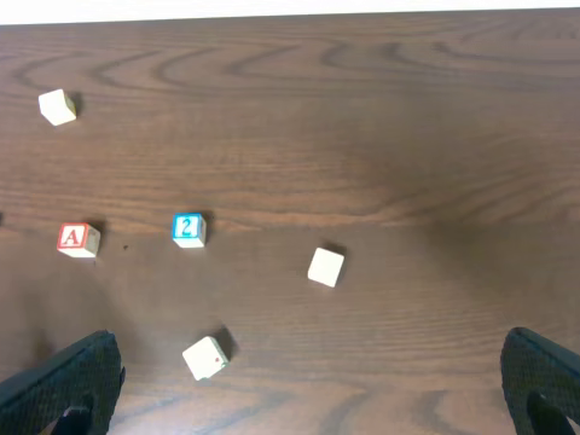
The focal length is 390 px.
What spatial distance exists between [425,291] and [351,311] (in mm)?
87

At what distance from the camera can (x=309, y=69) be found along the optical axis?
21.93 inches

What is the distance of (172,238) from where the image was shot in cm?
46.8

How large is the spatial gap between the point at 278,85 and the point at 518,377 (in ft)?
1.699

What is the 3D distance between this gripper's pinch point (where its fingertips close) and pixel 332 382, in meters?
0.336

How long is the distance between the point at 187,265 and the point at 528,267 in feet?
1.277

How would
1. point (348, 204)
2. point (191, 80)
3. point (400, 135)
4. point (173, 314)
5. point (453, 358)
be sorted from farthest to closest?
point (191, 80), point (400, 135), point (348, 204), point (173, 314), point (453, 358)

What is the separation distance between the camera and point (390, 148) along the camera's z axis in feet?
1.647

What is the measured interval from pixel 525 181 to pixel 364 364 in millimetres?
300

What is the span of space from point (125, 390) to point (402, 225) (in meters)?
0.352

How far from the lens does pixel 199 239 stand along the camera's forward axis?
1.447ft

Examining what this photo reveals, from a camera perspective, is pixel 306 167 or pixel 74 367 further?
pixel 306 167

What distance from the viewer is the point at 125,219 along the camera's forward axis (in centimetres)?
48.1

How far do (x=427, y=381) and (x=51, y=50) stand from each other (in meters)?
0.678

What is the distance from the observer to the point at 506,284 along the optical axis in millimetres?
429

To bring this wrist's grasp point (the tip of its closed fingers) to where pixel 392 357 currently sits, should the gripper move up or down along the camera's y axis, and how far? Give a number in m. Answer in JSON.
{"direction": "down", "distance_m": 0.112}

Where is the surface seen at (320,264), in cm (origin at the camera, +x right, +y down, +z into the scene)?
(3.3, 4.9, 41.8)

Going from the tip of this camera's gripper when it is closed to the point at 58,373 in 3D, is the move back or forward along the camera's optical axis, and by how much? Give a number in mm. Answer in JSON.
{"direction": "back", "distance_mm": 18}

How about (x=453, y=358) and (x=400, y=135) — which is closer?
(x=453, y=358)

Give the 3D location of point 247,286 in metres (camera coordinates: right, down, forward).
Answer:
(-0.048, 0.078, 0.443)

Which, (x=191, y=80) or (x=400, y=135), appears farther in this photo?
(x=191, y=80)

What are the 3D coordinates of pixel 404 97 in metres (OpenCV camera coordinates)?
(0.157, -0.165, 0.531)

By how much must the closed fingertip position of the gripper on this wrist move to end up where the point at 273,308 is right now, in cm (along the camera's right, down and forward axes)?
(-2.1, 6.6, 33.7)

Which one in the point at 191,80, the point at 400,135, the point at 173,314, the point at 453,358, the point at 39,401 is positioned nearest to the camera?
the point at 39,401

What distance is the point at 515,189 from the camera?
0.471 meters

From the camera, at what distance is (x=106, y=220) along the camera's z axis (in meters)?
0.481

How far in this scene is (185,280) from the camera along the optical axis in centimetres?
44.8
